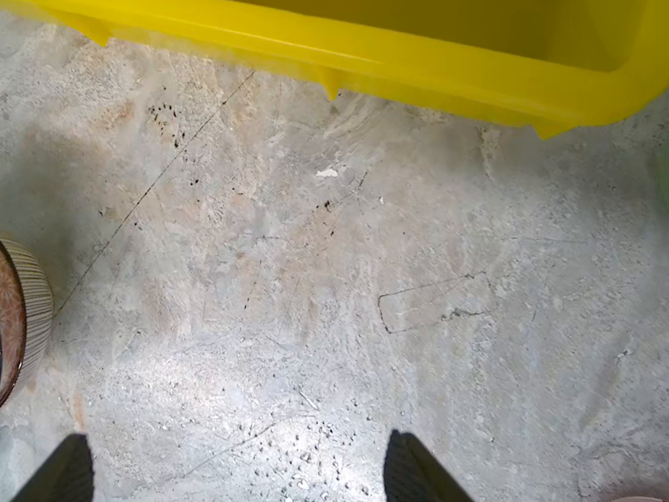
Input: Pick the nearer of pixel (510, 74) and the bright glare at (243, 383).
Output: pixel (510, 74)
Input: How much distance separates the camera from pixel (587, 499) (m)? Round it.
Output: roughly 0.25 m
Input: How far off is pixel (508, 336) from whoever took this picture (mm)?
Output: roughly 250 mm
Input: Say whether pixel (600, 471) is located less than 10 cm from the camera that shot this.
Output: no
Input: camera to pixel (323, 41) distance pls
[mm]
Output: roughly 155 mm
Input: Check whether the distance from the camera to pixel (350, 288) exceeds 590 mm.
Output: no
